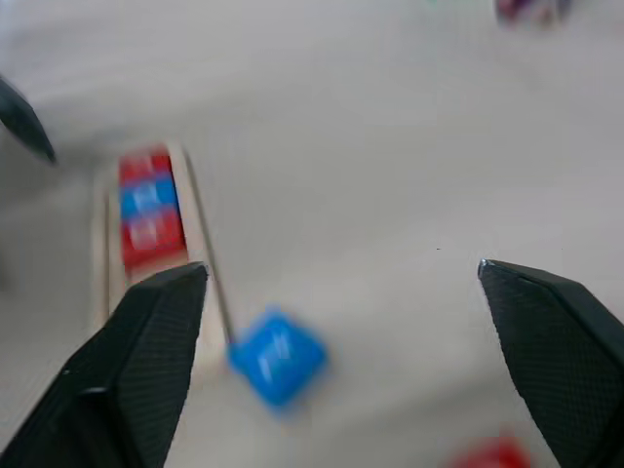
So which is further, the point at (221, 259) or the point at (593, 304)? the point at (221, 259)
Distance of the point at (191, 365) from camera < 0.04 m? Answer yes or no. no
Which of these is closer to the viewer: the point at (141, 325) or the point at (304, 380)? the point at (141, 325)
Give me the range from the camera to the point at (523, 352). roughly 0.08 m
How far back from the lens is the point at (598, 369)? roughly 0.06 m
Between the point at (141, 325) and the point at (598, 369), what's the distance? roughly 0.08 m
